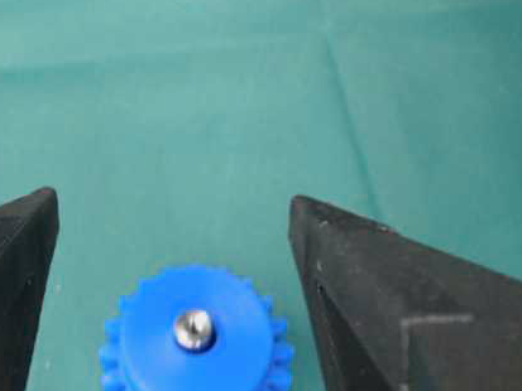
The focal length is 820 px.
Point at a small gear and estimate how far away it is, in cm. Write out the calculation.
Pixel: (195, 356)
Endpoints: (100, 358), (291, 358)
Apparent size = 291 − 100 = 191 px
True size ≈ 6.3 cm
Depth = focal length × true size / apparent size = 820 × 6.3 / 191 = 27.0 cm
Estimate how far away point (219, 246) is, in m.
0.325
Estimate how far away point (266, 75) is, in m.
0.370
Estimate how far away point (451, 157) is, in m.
0.345
